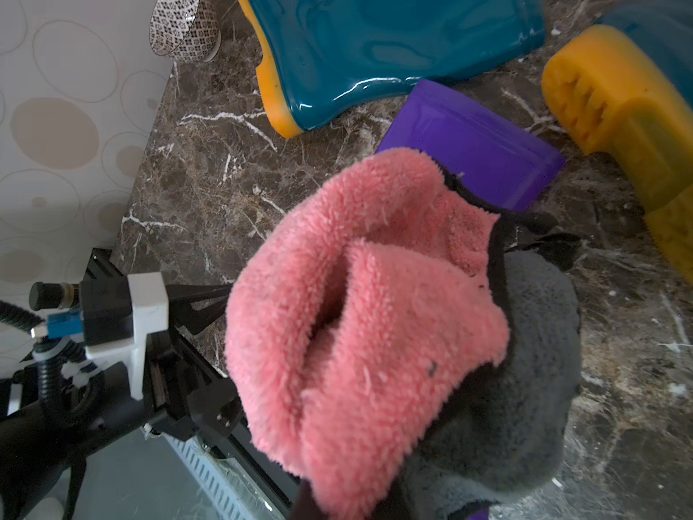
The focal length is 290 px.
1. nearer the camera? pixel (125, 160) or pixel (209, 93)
pixel (209, 93)
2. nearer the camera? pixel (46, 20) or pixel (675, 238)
pixel (675, 238)
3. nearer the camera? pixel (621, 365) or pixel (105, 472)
pixel (621, 365)
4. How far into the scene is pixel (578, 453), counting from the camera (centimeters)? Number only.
22.1
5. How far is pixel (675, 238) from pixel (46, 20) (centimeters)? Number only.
76.2
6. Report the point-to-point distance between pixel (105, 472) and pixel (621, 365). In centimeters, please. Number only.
72.2
